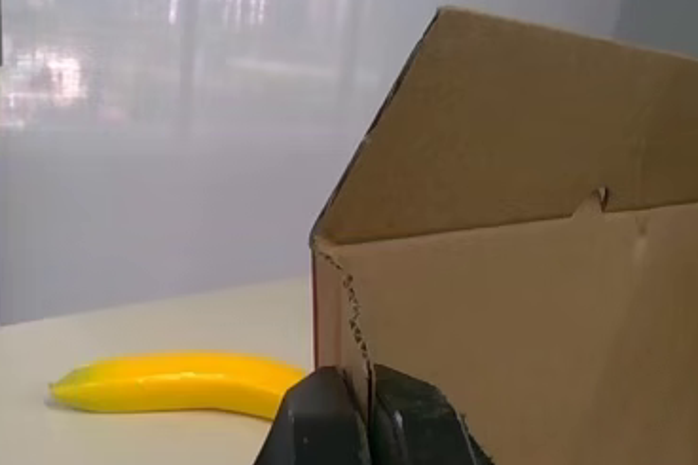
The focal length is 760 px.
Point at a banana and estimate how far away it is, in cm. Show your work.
Pixel: (183, 380)
Edge pixels: (175, 408), (177, 352)
Size in pixels = √((177 − 175)² + (408 − 352)²) = 56 px
Real size ≈ 3.6 cm
Depth = focal length × real size ÷ size in pixels = 760 × 3.6 ÷ 56 = 48.9 cm
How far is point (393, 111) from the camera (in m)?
0.099
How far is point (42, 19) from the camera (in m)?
0.670
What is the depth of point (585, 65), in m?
0.119
